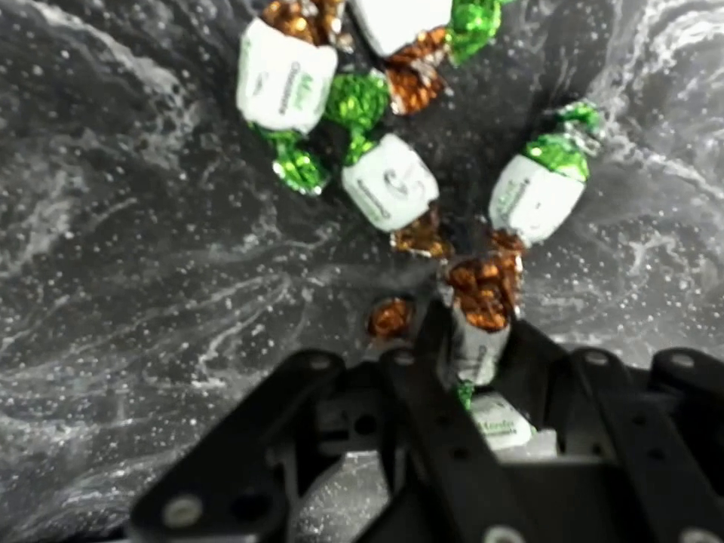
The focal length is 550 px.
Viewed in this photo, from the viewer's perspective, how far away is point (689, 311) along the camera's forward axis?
0.583 feet

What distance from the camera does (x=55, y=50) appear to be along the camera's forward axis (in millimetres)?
130

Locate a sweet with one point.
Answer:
(480, 354)

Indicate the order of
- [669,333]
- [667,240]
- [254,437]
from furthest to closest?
[669,333], [667,240], [254,437]

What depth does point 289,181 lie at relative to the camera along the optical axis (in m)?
0.133

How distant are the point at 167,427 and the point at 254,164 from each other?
0.119 metres

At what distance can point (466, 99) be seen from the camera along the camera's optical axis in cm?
13.8

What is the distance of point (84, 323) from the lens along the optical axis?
181mm

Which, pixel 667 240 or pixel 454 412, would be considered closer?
pixel 454 412

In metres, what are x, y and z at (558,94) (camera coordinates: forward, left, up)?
(0.138, -0.049, 0.044)

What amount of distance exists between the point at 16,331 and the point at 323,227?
0.111 m

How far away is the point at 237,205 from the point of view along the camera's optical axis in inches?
6.05

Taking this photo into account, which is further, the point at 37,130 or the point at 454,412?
the point at 37,130

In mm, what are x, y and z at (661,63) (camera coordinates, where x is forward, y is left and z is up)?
(133, -72, 50)

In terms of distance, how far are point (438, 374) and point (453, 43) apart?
0.074m

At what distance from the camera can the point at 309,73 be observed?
11.5 cm

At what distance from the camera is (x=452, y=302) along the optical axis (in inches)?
5.79

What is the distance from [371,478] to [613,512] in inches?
2.07
